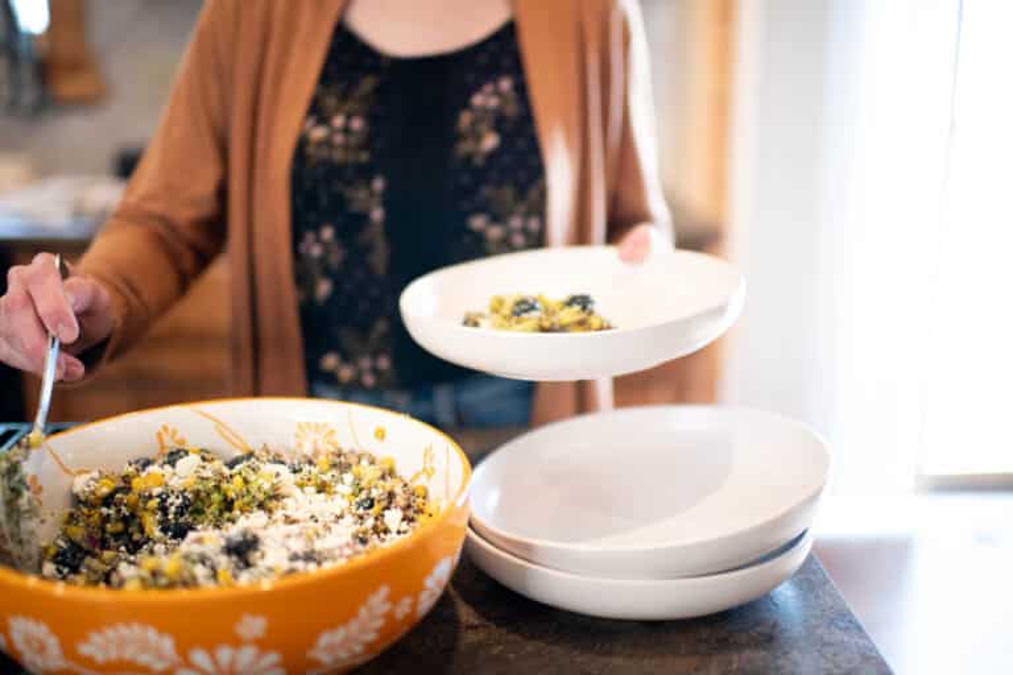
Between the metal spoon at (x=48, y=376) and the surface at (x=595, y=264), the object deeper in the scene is the surface at (x=595, y=264).
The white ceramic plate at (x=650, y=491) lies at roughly 100.7 centimetres from the camera.
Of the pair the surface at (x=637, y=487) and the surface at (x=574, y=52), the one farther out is the surface at (x=574, y=52).
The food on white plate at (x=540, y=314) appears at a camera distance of 101.8 centimetres.
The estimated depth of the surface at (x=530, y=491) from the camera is 100.6 centimetres.
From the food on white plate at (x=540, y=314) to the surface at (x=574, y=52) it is 37.8 centimetres.
